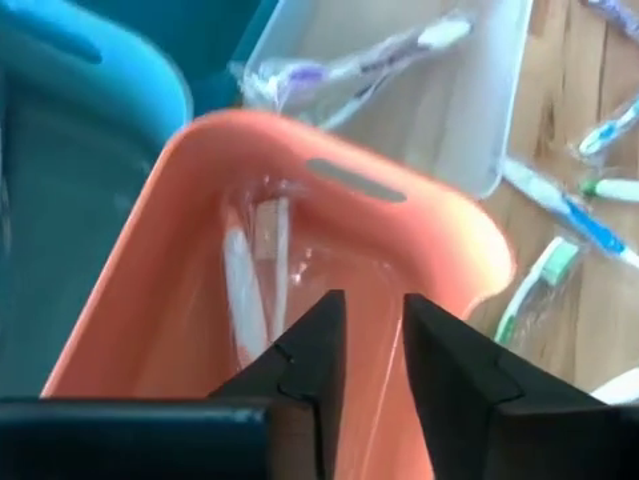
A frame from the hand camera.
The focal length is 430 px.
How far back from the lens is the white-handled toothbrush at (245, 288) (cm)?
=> 18.6 centimetres
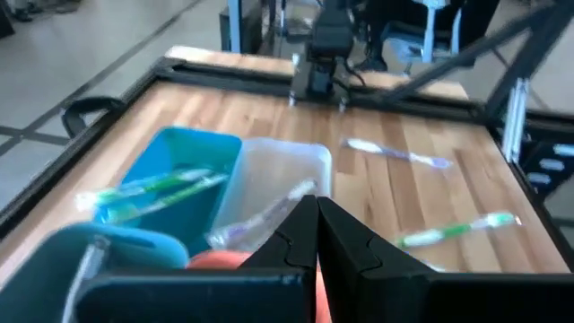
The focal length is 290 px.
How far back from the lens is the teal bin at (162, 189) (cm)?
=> 37.9 centimetres
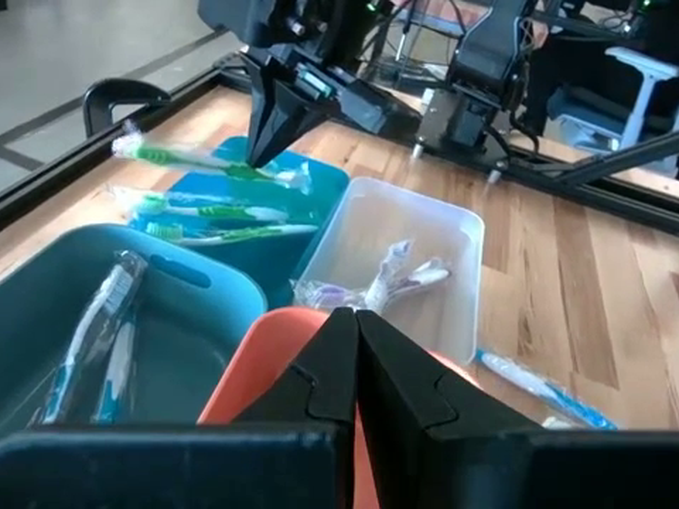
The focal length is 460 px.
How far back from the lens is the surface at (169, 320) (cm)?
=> 32.8 centimetres
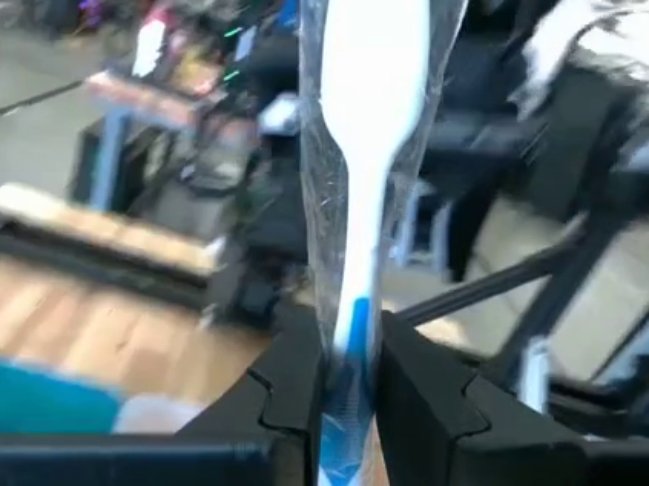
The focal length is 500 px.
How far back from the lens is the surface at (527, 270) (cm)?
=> 63.6 centimetres
